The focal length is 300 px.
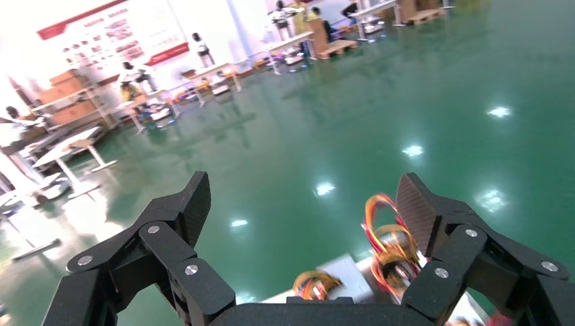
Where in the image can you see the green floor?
[352, 116]

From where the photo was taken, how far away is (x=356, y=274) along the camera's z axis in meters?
0.425
